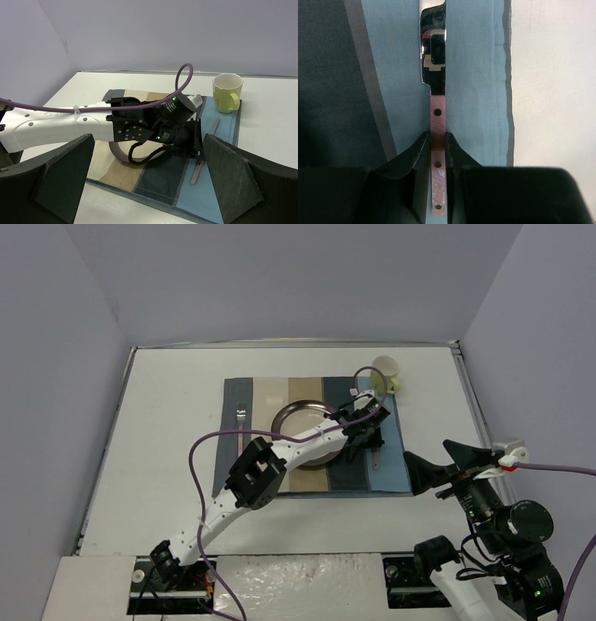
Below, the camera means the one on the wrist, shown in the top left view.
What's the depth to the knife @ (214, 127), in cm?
About 56.5 centimetres
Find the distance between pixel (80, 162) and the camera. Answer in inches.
About 4.8 inches
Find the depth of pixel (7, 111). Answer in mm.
About 315 millimetres
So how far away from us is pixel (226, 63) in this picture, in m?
About 0.737 metres
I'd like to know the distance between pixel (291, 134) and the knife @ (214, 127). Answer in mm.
About 200 millimetres
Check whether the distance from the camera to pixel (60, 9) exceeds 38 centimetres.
Yes
